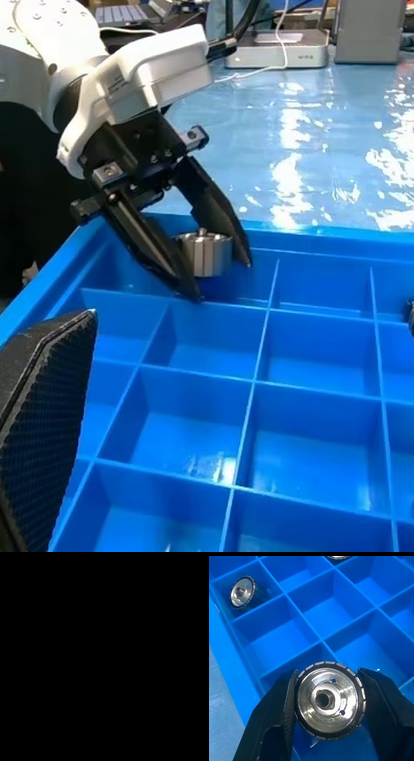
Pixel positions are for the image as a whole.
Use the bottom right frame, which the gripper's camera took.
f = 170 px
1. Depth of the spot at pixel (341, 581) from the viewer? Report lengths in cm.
15 cm.
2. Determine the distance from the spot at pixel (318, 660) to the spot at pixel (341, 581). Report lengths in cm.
8 cm.
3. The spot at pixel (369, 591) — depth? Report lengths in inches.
7 in.
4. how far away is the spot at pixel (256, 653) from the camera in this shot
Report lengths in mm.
157 mm.
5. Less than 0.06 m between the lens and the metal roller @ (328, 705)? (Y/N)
N.
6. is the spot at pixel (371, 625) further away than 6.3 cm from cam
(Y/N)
Y.
